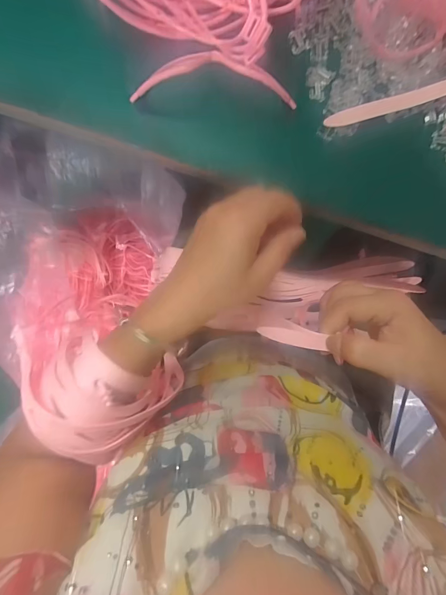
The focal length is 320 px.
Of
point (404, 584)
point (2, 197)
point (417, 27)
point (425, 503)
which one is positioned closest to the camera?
point (404, 584)

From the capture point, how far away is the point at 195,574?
6.41 inches

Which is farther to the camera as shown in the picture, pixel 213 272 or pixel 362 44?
pixel 362 44

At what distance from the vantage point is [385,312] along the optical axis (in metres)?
0.233

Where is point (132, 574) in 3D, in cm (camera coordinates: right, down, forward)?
(-4.7, 14.3, 16.3)

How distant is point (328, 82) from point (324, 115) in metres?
0.031

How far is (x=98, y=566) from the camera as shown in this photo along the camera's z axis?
0.562ft

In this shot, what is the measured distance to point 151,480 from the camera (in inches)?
9.04

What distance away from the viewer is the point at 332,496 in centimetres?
21.3

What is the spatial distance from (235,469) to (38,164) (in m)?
0.698

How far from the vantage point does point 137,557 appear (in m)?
0.172

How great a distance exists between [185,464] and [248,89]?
0.308m

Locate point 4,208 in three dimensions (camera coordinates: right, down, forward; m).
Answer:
(-0.375, -0.153, 0.543)

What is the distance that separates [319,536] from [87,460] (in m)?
0.181

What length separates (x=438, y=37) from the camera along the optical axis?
0.281m

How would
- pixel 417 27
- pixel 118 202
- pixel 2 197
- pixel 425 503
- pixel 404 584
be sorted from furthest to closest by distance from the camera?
pixel 118 202
pixel 2 197
pixel 417 27
pixel 425 503
pixel 404 584

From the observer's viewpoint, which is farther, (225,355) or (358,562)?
(225,355)

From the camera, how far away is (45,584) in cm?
17.3

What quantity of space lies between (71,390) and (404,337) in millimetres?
248

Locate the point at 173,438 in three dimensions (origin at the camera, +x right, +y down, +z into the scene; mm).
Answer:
(-41, 117, 263)

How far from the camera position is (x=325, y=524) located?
0.195 meters

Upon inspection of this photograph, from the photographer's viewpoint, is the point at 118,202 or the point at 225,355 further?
the point at 118,202

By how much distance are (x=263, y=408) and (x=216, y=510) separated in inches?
4.38
